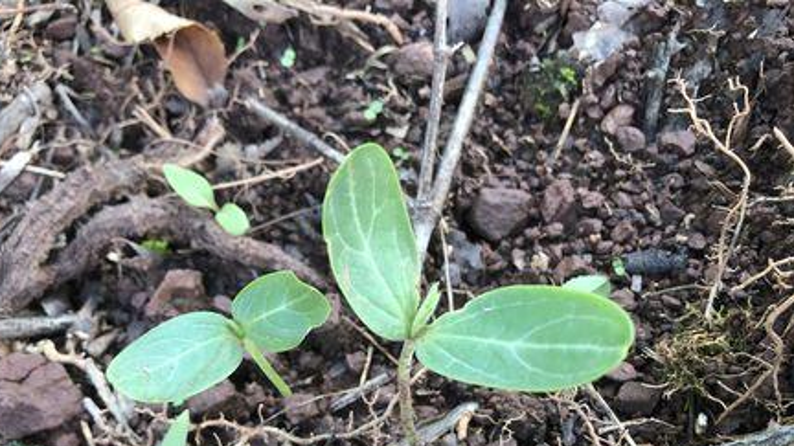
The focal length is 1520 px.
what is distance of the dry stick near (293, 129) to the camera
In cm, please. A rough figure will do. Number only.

38

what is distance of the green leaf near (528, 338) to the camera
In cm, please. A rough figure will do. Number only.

28

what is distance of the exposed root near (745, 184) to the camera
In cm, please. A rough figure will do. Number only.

34

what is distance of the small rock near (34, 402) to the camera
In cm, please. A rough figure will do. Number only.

35

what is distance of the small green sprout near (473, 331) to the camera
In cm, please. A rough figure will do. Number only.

29

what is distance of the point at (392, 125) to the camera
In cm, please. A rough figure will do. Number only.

38

